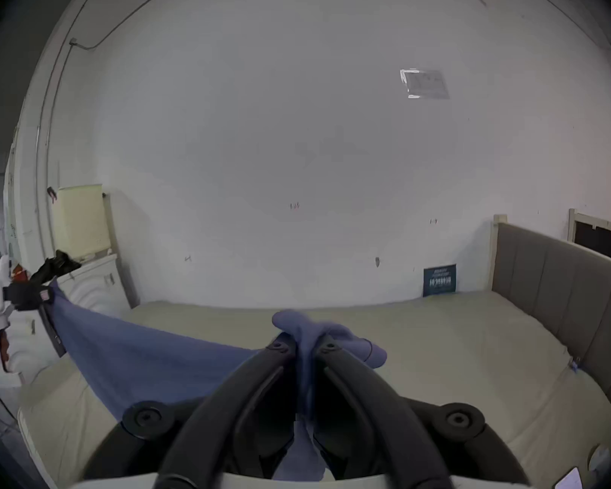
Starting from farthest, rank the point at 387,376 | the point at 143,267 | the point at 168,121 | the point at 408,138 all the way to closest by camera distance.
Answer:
the point at 143,267 > the point at 168,121 > the point at 408,138 > the point at 387,376

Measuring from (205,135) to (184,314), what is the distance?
0.93 m

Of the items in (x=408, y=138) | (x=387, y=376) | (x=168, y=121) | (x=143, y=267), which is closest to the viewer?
(x=387, y=376)

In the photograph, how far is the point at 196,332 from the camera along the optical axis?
0.82 m

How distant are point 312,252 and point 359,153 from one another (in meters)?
0.47

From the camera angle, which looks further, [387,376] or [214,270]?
[214,270]

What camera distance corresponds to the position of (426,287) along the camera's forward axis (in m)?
0.90

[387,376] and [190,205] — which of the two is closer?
[387,376]

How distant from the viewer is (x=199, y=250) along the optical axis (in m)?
1.05

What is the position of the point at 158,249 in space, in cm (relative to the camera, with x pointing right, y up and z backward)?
(-89.1, -3.6, -110.5)

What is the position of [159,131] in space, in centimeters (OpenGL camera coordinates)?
(-83.9, 64.4, -93.3)

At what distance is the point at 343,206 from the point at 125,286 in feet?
5.11

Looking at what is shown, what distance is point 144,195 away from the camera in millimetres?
1041

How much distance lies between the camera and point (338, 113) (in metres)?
0.80

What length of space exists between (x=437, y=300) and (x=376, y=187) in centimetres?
56.7

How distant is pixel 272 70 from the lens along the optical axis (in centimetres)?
78.3

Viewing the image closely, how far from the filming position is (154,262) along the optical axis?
1.13 meters

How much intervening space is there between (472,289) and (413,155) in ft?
2.40

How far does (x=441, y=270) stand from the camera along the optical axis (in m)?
0.88

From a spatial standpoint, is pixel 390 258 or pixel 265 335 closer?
pixel 265 335

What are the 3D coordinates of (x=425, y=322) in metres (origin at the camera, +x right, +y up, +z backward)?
(0.446, -0.292, -0.688)

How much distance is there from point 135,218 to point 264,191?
92.5cm

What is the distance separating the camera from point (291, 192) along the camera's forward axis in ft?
2.98
